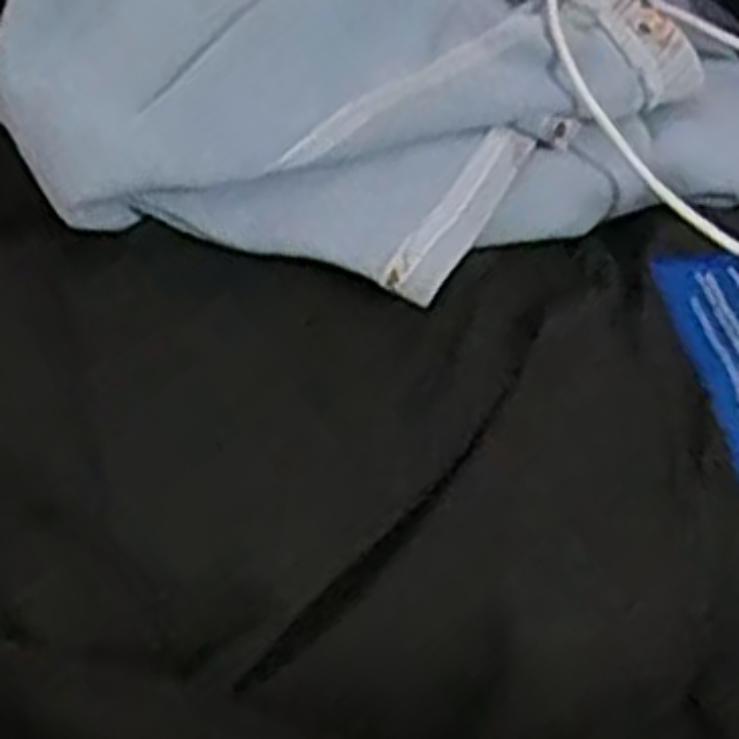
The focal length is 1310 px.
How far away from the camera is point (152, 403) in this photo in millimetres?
325

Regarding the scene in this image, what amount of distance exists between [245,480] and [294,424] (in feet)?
0.061

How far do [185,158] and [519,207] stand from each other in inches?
3.54

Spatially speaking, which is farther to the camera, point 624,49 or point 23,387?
point 624,49

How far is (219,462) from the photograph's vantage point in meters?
0.327

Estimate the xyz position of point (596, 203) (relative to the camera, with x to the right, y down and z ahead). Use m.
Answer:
(0.063, -0.046, 0.363)

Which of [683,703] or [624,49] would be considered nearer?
[683,703]

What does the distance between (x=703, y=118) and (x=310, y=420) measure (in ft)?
0.536

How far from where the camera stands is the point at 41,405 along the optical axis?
328mm

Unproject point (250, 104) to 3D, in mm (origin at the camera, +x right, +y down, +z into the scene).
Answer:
(-31, -68, 340)

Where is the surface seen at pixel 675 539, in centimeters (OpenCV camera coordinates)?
(7.8, 4.3, 33.1)

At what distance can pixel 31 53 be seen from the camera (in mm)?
331

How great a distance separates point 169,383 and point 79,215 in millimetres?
46

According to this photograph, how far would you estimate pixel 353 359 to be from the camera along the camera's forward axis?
13.09 inches

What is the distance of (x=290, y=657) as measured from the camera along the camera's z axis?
12.66 inches

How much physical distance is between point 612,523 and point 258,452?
3.61 inches

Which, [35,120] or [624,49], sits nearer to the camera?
[35,120]

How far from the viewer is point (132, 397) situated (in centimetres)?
32.4

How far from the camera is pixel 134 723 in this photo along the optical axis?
0.327 m

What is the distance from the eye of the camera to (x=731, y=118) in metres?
0.410

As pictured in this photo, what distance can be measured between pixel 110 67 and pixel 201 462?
103 millimetres
